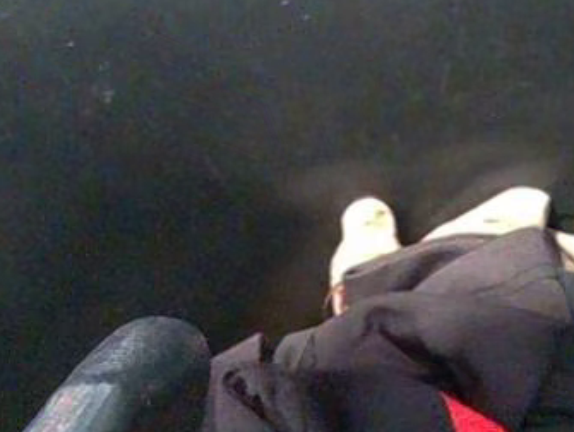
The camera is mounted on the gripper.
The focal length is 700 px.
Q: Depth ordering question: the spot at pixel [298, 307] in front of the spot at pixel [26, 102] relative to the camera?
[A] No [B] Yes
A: [A] No
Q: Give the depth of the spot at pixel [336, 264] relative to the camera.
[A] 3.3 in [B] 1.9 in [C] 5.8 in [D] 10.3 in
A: [D] 10.3 in
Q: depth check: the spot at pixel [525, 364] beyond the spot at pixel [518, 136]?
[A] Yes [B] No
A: [B] No
